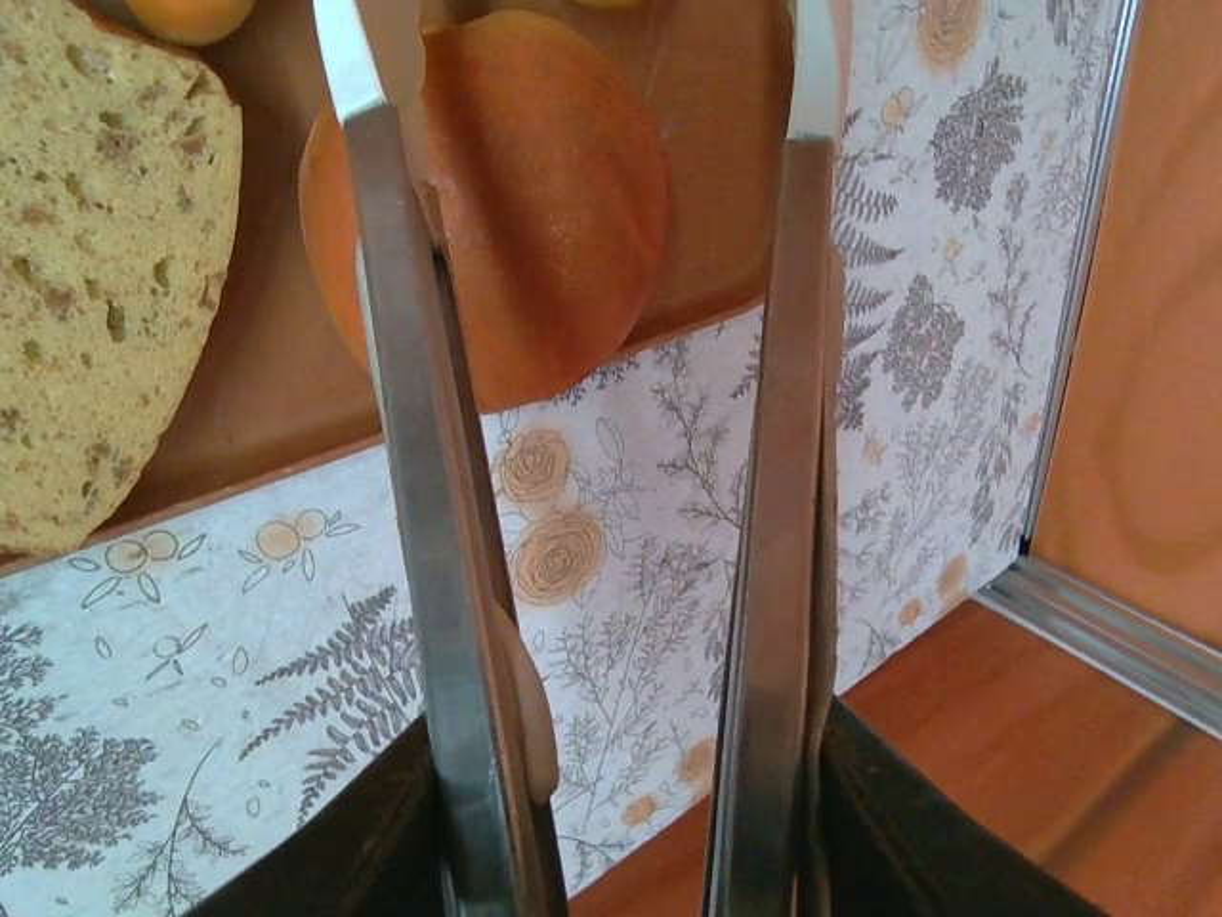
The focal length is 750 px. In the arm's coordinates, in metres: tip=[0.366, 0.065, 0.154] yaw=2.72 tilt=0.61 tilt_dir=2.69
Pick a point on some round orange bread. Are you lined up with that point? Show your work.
Round orange bread: pixel (545, 213)
Where the gripper would land if lowered straight down: (629, 714)
Error right in the image ≈ 0.041 m (as if seen from straight overhead; perspective puts the point's pixel left of the landing spot)
Error up in the image ≈ 0.047 m
Image right, in the arm's axes = (cos(yaw), sin(yaw)) = (cos(2.72), sin(2.72)) = (-0.912, 0.409)
Image up, in the arm's axes = (-sin(yaw), cos(yaw)) = (-0.409, -0.912)
Move = error right · image right + error up · image up = 0.041 · (-0.912, 0.409) + 0.047 · (-0.409, -0.912) = (-0.057, -0.026) m
New position = tip + move = (0.366, 0.065) + (-0.057, -0.026) = (0.309, 0.039) m
Length of the move = √((-0.057)² + (-0.026)²) = 0.063 m
Lined up (within 0.02 m)? 0.063 ≥ 0.02, so no
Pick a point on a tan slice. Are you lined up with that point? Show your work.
Tan slice: pixel (96, 287)
Where the gripper would land if lowered straight down: (629, 714)
Error right in the image ≈ -0.042 m
Error up in the image ≈ 0.039 m
Image right, in the arm's axes = (cos(yaw), sin(yaw)) = (cos(2.72), sin(2.72)) = (-0.912, 0.409)
Image up, in the arm's axes = (-sin(yaw), cos(yaw)) = (-0.409, -0.912)
Move = error right · image right + error up · image up = -0.042 · (-0.912, 0.409) + 0.039 · (-0.409, -0.912) = (0.022, -0.053) m
New position = tip + move = (0.366, 0.065) + (0.022, -0.053) = (0.388, 0.012) m
Length of the move = √(0.022² + (-0.053)²) = 0.057 m
Lined up (within 0.02 m)? 0.057 ≥ 0.02, so no
